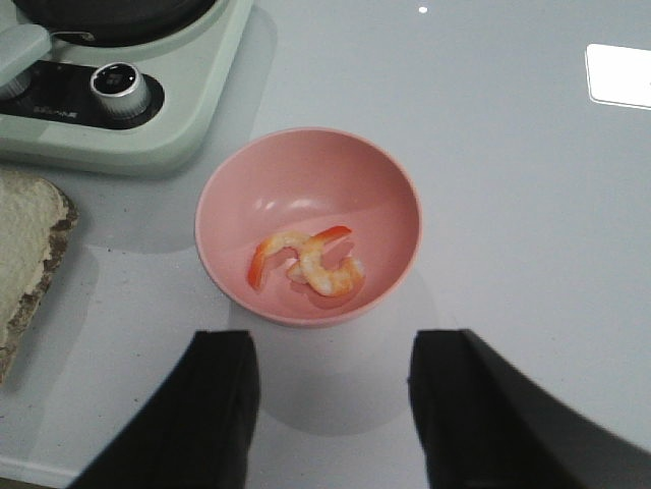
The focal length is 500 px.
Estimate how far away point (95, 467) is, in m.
0.075
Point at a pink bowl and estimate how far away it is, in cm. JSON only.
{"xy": [310, 178], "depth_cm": 34.2}
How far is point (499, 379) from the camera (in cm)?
9.0
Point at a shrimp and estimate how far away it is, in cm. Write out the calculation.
Pixel: (281, 239)
Edge pixels: (247, 278), (296, 231)
Size in the image = sqrt((296 - 247)**2 + (278 - 231)**2) = 68 px
Actual size ~ 4.6 cm
Depth = focal length * actual size / size in the image = 500 * 4.6 / 68 = 33.8 cm
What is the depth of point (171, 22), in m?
0.366
